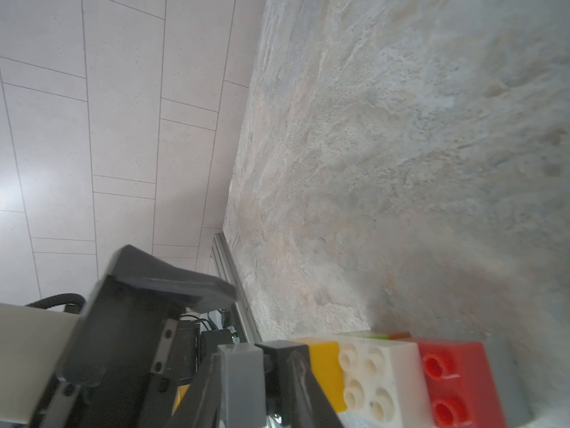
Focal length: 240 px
What is the depth value of the spot at pixel column 524, row 22, in centimetres? Just the number.

13.5

How far away does the spot at pixel column 433, row 401 sit from the point where this was shot, in centimetres? Just the number.

12.1

the depth at the spot at pixel column 0, row 216, in centimetres? Just the number.

44.8

distance the spot at pixel column 433, row 401 and the spot at pixel column 39, row 326
[centimetres] Just the number.

20.5

Can you tell me which is farther away, the spot at pixel column 205, row 188 or the spot at pixel column 237, row 260?

spot at pixel column 205, row 188

Estimate the distance between the camera and the spot at pixel column 73, row 25. [centimetres] Just the number.

39.9

How far away does the spot at pixel column 39, row 326 sit from the point where this was shot, in centimetres? Just the number.

11.0

